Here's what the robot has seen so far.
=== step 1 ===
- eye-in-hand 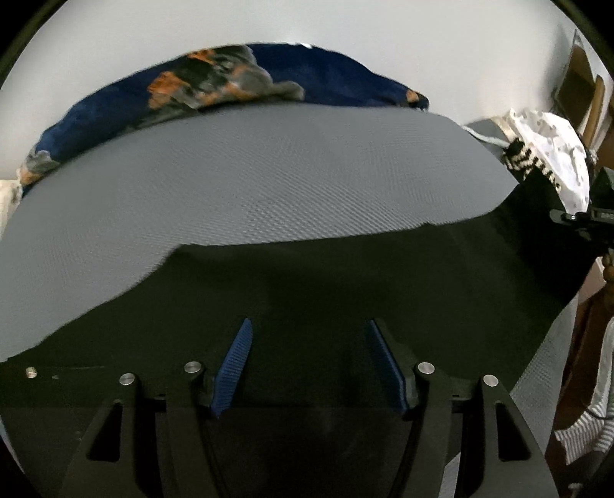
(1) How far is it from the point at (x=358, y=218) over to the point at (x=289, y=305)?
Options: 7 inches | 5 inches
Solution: 5 inches
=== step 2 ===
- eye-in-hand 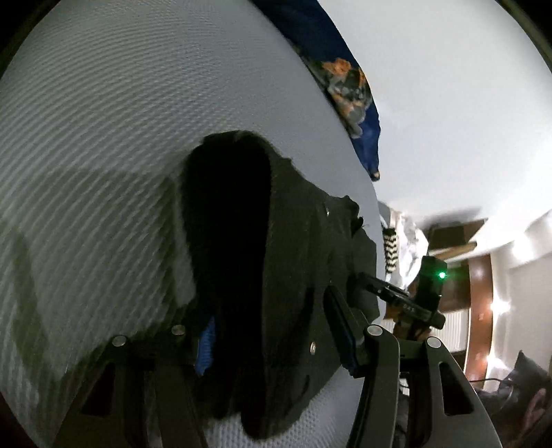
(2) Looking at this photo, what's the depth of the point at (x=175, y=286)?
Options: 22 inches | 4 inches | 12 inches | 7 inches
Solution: 4 inches
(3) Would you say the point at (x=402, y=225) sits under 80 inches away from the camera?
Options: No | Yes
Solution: Yes
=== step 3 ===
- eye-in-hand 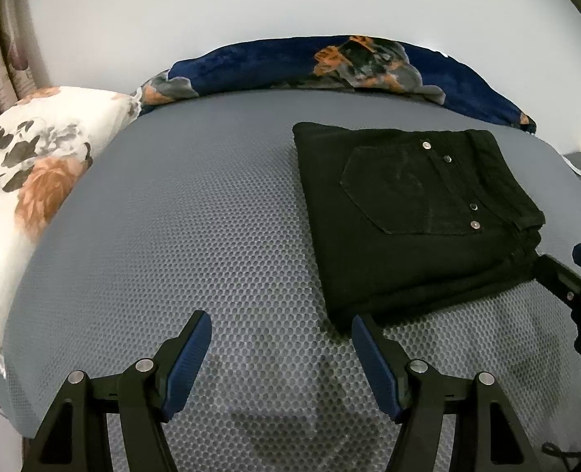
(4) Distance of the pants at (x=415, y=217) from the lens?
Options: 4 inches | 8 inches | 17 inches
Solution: 8 inches
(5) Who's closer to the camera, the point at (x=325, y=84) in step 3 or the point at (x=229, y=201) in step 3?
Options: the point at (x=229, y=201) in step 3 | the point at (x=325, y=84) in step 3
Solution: the point at (x=229, y=201) in step 3
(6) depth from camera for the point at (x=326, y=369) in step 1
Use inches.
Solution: 6 inches
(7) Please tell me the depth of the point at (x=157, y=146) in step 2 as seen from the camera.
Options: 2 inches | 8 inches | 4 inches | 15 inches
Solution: 4 inches
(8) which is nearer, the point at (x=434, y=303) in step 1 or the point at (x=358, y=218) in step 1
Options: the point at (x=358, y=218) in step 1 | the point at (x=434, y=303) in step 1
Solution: the point at (x=434, y=303) in step 1
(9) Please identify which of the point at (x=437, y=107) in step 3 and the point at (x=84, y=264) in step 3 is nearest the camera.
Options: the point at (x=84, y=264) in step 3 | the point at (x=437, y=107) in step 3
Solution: the point at (x=84, y=264) in step 3
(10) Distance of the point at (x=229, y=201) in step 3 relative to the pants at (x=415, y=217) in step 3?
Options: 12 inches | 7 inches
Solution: 7 inches
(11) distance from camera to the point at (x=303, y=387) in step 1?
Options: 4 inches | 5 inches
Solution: 5 inches
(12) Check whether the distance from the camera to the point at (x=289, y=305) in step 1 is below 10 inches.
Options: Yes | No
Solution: Yes
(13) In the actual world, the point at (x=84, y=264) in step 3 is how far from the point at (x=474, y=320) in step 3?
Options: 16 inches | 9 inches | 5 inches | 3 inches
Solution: 16 inches
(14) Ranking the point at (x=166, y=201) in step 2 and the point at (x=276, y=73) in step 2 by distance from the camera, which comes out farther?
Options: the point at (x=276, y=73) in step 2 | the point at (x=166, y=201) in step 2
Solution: the point at (x=276, y=73) in step 2
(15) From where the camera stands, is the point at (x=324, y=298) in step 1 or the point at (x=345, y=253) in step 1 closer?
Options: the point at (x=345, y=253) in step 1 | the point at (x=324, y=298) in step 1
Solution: the point at (x=324, y=298) in step 1
